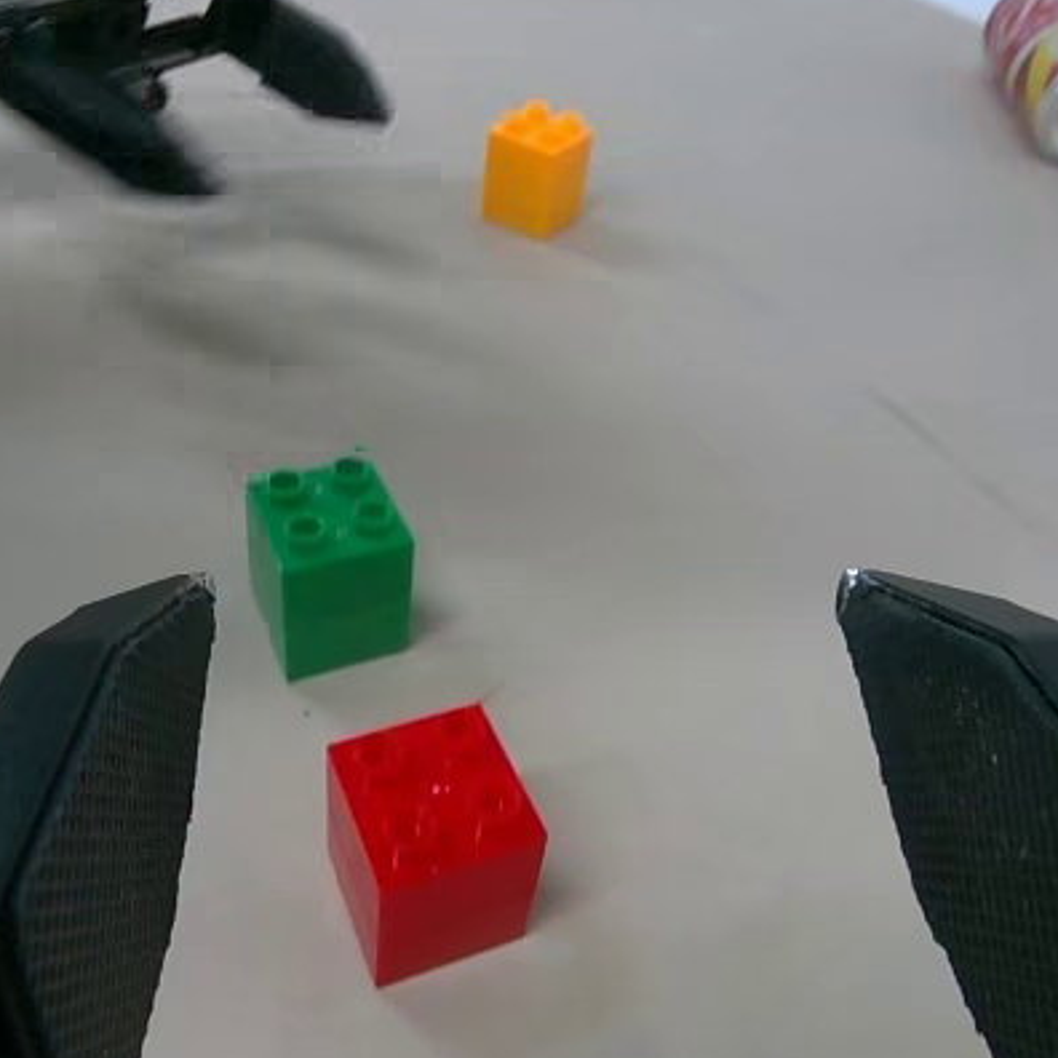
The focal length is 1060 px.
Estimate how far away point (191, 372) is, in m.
0.340
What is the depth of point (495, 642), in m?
0.265
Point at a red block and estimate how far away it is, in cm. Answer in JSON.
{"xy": [436, 840], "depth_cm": 18.6}
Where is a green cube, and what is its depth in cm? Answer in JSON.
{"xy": [329, 535], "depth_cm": 24.1}
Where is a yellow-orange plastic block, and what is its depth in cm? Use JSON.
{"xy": [538, 148], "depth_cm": 41.0}
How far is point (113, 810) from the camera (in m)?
0.072
